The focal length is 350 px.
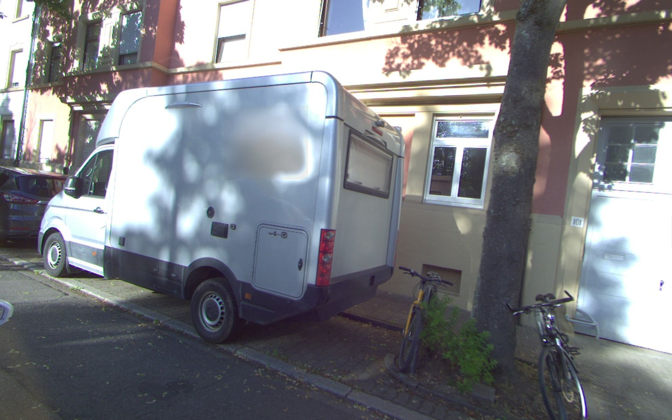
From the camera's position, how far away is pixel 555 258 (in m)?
5.77

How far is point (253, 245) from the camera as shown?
3.52m

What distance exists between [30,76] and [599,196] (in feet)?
67.9

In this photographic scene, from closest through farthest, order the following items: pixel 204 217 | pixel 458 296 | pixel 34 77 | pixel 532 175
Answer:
pixel 532 175
pixel 204 217
pixel 458 296
pixel 34 77

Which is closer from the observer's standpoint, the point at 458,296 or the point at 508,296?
the point at 508,296

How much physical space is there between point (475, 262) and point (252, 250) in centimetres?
443

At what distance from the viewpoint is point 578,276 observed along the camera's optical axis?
18.7ft

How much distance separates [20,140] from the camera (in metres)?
15.0

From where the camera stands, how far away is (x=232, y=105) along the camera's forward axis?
12.2 feet

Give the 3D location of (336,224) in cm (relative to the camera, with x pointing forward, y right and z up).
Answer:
(321, -1, -4)

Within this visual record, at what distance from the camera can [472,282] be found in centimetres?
633

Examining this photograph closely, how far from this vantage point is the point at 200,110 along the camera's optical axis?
3.92 meters

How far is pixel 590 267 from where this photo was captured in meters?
5.90

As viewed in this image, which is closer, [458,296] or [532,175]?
[532,175]

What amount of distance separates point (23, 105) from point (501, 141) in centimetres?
1947

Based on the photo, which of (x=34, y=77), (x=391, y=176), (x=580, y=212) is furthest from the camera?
(x=34, y=77)

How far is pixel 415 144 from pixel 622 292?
169 inches

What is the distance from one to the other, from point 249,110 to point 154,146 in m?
1.56

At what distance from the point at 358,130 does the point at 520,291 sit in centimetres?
228

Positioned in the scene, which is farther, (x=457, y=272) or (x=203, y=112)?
(x=457, y=272)

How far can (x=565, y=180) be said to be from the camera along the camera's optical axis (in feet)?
18.9

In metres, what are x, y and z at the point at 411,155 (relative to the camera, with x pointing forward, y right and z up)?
(7.05, 1.51, 1.25)

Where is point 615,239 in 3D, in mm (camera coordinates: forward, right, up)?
(5772, 4637, -326)
